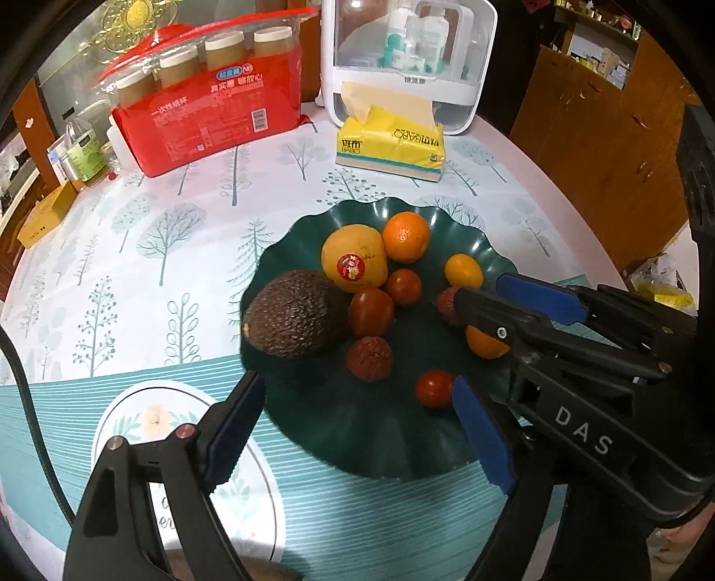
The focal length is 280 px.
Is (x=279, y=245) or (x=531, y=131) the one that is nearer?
(x=279, y=245)

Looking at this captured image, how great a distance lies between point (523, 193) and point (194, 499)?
45.6 cm

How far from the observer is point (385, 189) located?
0.303m

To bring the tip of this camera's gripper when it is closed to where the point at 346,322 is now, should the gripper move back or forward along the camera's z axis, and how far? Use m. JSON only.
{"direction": "forward", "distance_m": 0.049}

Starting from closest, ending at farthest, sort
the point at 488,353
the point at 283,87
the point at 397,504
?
the point at 397,504 < the point at 488,353 < the point at 283,87

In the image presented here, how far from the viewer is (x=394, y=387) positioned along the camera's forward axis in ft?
0.624

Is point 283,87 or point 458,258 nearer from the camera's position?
point 458,258

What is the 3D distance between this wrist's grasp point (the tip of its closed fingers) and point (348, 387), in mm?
64

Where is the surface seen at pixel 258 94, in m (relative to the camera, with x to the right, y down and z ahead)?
(-0.138, -0.294, 0.286)

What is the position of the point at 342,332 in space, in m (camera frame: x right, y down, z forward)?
(-0.009, 0.019, 0.179)

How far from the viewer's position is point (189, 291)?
22.6 centimetres

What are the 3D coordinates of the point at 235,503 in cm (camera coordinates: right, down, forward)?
(-8.7, 14.4, 14.5)

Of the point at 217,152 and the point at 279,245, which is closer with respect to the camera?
the point at 279,245

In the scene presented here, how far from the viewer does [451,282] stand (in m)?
0.224

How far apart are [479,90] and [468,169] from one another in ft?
0.496

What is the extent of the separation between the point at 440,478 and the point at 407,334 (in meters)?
0.115

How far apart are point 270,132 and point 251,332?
1.157ft

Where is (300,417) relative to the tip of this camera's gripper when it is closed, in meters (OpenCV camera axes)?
(-0.035, 0.039, 0.033)

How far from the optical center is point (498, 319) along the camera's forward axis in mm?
105

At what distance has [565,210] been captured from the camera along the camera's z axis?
1.068 feet

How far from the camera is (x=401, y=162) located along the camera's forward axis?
0.300 metres

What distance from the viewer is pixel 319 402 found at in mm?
178

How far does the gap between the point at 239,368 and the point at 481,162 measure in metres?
0.426

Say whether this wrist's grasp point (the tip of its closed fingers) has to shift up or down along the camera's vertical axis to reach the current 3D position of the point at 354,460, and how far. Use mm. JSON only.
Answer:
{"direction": "down", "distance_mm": 61}

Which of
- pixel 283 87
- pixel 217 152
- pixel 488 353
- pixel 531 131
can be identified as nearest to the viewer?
pixel 488 353

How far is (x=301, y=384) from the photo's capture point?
18.2cm

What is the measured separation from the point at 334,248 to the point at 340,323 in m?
0.057
